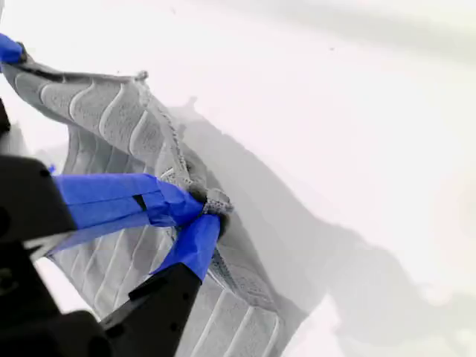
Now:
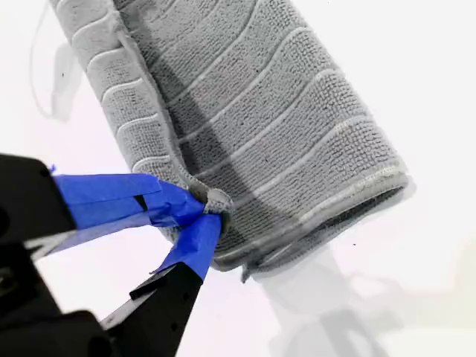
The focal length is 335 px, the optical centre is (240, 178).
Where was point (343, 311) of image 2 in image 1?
out of view
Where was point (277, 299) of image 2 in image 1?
out of view
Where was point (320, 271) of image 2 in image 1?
out of view
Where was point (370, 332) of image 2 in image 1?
out of view
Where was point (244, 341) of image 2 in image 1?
out of view
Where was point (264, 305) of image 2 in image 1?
out of view
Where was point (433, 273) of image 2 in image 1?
out of view
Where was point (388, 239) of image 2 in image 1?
out of view
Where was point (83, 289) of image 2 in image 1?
out of view
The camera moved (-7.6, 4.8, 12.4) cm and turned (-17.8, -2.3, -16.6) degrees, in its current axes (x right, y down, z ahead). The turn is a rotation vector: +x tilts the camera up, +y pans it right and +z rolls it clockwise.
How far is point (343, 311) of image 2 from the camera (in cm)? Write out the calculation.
Match in image 1: out of view, so can't triangulate
Depth ≈ 17.6 cm
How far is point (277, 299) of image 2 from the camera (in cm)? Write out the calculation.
Match in image 1: out of view, so can't triangulate
Depth ≈ 20.0 cm
